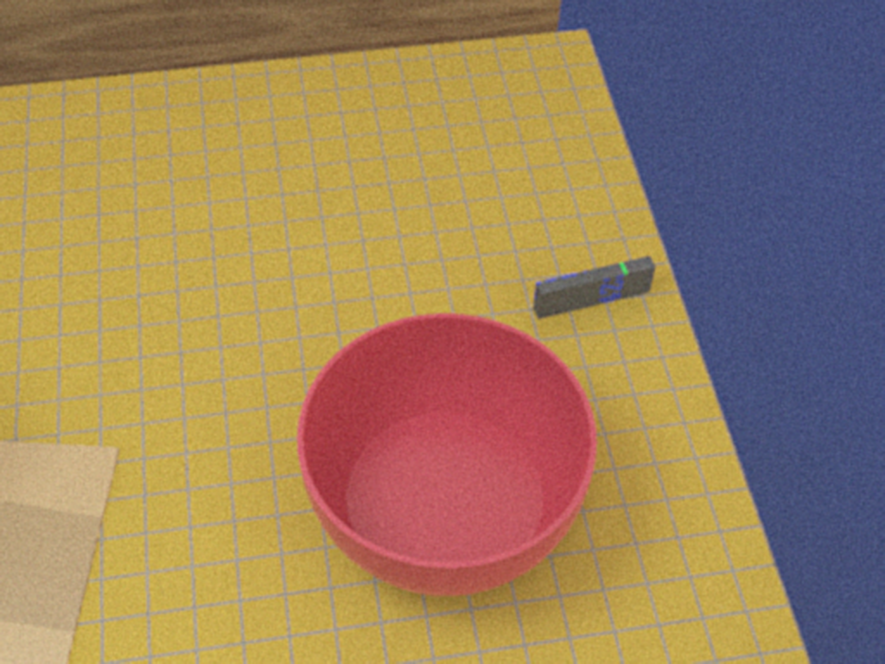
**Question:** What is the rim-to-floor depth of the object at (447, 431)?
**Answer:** 6.0 centimetres

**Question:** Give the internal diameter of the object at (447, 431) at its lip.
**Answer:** 13.6 centimetres

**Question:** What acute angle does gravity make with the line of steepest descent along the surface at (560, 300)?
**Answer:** 0 deg

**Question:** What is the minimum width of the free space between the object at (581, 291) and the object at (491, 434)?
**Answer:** 5.8 centimetres

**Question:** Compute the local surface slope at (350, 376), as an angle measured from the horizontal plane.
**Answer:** 83 deg

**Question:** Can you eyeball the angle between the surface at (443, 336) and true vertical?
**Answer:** 4 deg

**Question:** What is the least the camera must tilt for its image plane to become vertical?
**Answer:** 53 deg

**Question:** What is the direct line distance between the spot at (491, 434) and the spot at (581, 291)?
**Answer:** 10.1 centimetres

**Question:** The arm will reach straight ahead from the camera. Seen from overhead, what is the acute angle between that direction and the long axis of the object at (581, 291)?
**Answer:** 72 deg

